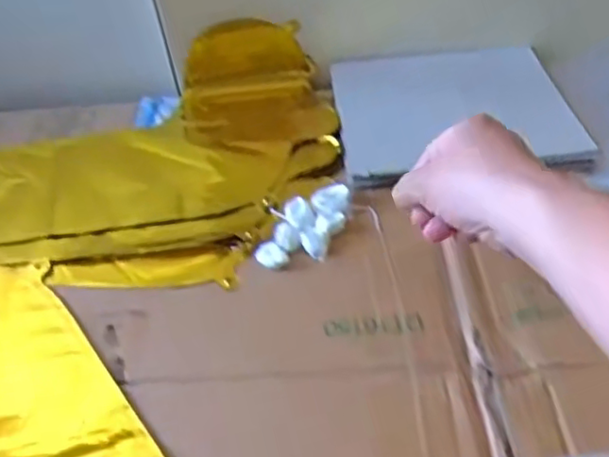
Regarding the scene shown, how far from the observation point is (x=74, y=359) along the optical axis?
0.402 meters

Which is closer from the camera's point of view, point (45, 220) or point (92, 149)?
point (45, 220)

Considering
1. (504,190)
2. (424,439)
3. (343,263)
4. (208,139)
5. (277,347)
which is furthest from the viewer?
(208,139)

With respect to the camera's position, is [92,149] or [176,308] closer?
[176,308]

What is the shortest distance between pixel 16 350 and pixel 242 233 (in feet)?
0.562

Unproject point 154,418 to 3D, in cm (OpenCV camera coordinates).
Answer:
(-8.9, 11.2, 37.1)

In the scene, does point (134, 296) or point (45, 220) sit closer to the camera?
point (134, 296)

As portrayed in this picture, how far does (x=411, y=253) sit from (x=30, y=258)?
0.931 ft

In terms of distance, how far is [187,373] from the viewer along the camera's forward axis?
0.395 metres

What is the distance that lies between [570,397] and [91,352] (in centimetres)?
29.4

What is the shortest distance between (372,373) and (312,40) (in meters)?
0.532

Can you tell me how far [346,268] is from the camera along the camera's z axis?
44.4cm

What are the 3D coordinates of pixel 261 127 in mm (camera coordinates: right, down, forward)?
(-39, -91, 568)

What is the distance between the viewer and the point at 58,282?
454 millimetres

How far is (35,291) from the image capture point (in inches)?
17.55

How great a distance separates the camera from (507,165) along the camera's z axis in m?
0.313

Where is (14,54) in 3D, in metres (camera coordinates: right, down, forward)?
(-0.401, -0.241, 0.869)

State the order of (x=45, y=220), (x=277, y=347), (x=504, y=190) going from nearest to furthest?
1. (x=504, y=190)
2. (x=277, y=347)
3. (x=45, y=220)

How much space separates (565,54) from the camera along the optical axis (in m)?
0.665

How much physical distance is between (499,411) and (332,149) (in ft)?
0.845

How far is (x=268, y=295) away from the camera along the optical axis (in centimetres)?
43.1

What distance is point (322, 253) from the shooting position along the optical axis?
17.85 inches

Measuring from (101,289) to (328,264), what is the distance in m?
0.162
